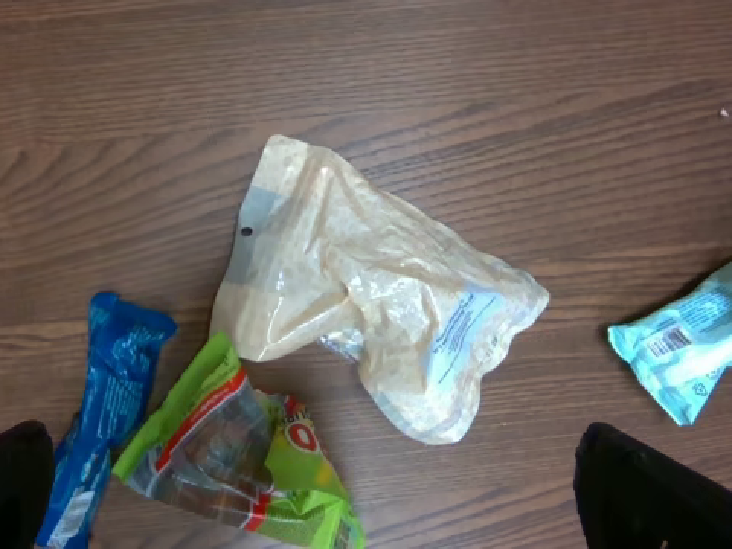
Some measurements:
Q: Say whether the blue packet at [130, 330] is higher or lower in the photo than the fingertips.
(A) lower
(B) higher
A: (B) higher
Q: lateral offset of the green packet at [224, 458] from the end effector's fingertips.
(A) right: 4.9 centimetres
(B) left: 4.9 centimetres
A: (B) left: 4.9 centimetres
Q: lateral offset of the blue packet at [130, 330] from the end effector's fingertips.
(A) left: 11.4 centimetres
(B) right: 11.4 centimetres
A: (A) left: 11.4 centimetres
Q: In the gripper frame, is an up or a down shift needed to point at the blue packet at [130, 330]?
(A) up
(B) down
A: (B) down
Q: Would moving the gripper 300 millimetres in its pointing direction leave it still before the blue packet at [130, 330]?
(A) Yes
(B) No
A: (B) No
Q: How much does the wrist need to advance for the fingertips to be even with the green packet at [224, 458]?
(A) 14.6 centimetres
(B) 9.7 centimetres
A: (A) 14.6 centimetres
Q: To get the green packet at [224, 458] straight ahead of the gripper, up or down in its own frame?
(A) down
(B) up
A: (A) down
